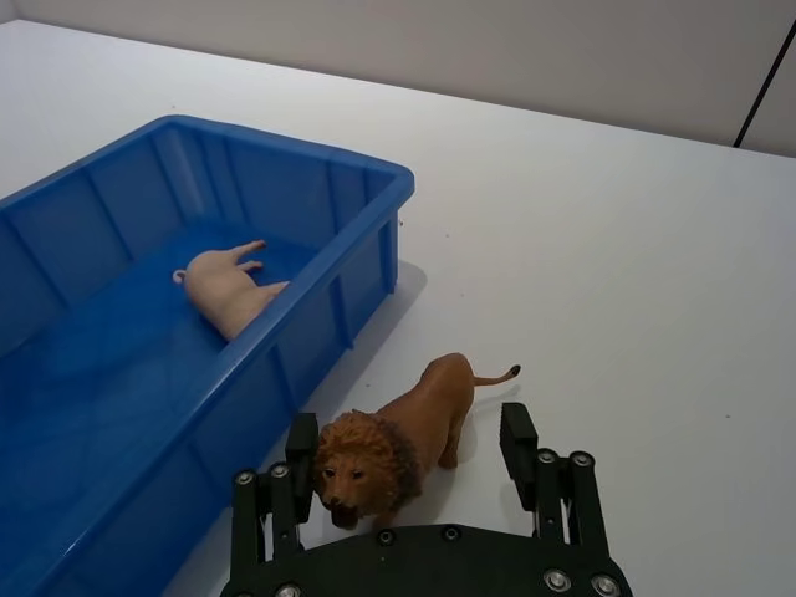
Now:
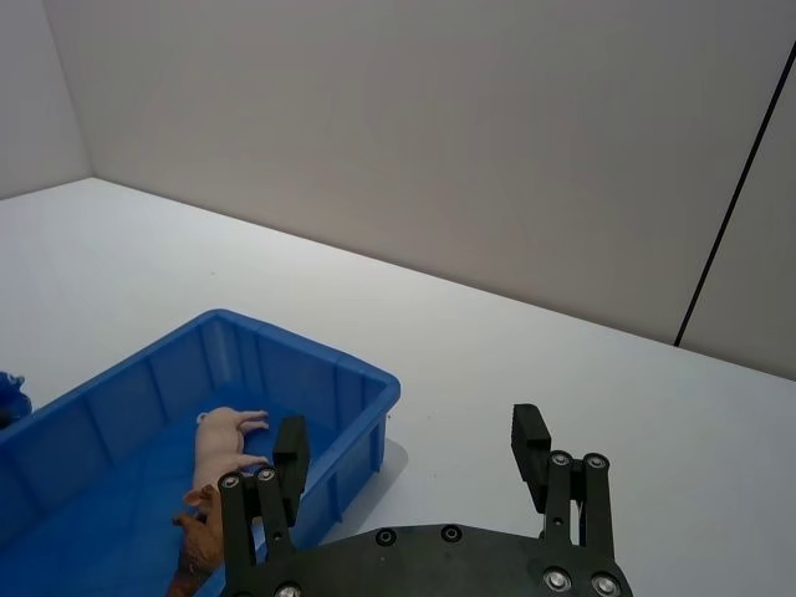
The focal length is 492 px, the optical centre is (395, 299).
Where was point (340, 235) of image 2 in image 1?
[323, 56]
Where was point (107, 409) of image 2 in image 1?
[43, 236]
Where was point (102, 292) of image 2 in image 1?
[44, 137]
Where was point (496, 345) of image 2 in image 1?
[521, 158]
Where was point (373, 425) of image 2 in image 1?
[382, 223]
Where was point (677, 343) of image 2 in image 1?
[737, 144]
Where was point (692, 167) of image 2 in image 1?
out of view
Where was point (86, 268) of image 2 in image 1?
[22, 113]
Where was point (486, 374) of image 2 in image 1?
[512, 189]
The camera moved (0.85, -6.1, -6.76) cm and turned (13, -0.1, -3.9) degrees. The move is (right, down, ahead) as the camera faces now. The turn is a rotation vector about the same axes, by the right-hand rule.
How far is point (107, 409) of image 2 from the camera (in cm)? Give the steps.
Match in image 1: (43, 236)
Lens distortion: small
Without the rotation = (43, 236) rotated by (-13, 0.1, 3.9) degrees = (49, 324)
Parallax in y = 324 − 409 = -85 px
Pixels from centre = 324 − 299 = 25 px
Depth = (focal length × move down − pixels from centre × move ahead) / parallax = (492 × (-6.1) − 25 × (-6.76)) / (-85) = (-3001.2 − (-169)) / (-85) = -2832.2 / (-85) = 33.3 cm
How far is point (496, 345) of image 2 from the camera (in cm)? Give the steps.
Match in image 1: (521, 158)
Lens distortion: small
Without the rotation = (521, 158) rotated by (-13, 0.1, 3.9) degrees = (523, 282)
Parallax in y = 282 − 345 = -63 px
Pixels from centre = 282 − 299 = -17 px
Depth = (focal length × move down − pixels from centre × move ahead) / parallax = (492 × (-6.1) − (-17) × (-6.76)) / (-63) = (-3001.2 − 114.92) / (-63) = -3116.12 / (-63) = 49.5 cm
